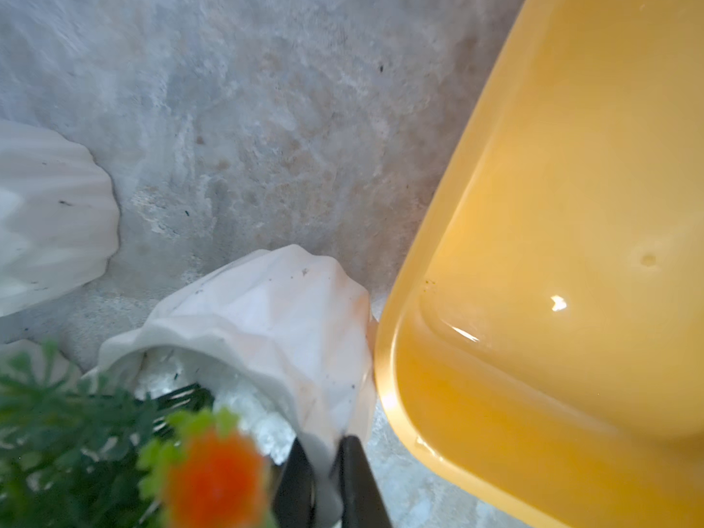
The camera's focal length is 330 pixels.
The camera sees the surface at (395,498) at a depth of 20.9 cm.
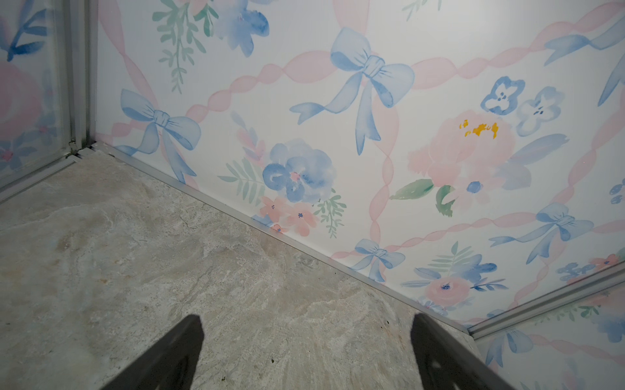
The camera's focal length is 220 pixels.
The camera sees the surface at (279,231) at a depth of 55.2 cm.
